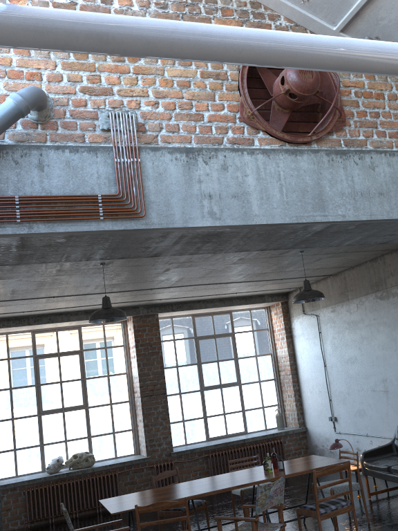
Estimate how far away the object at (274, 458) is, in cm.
830.9
